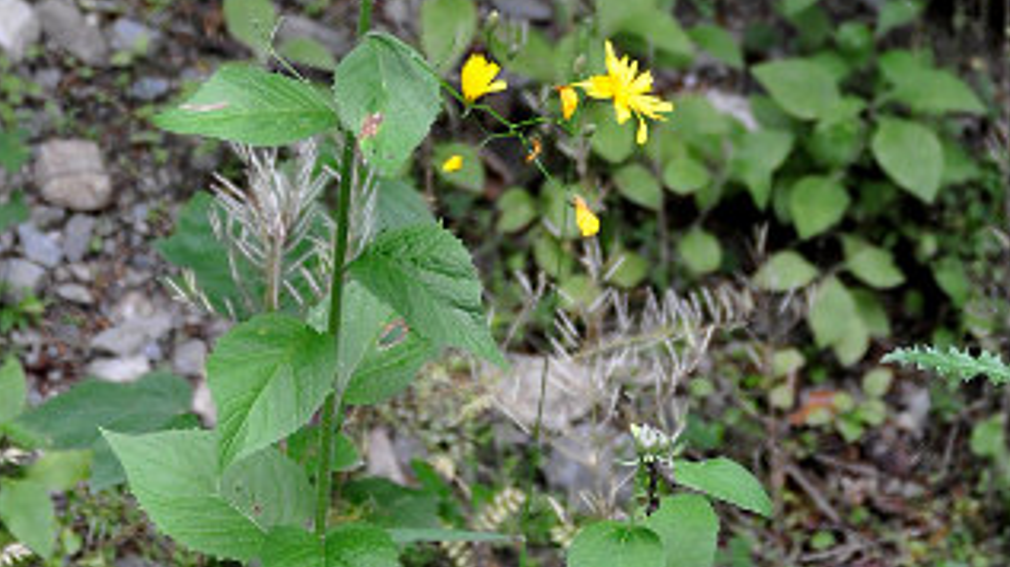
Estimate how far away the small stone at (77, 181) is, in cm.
323.4
